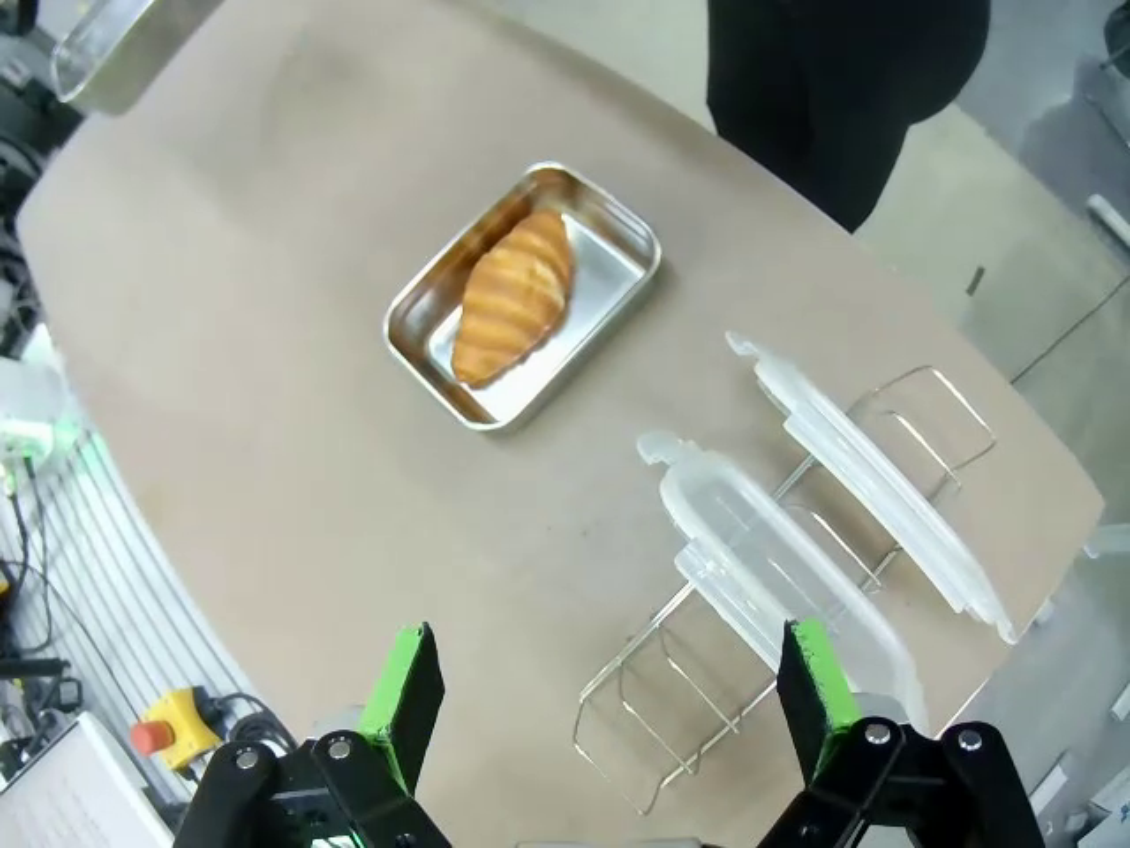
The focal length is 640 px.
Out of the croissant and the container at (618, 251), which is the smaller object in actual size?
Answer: The croissant.
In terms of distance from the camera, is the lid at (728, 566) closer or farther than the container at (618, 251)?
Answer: Closer.
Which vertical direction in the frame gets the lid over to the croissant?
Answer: Up.
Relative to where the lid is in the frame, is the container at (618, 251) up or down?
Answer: Up.
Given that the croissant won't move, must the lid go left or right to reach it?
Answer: Left.
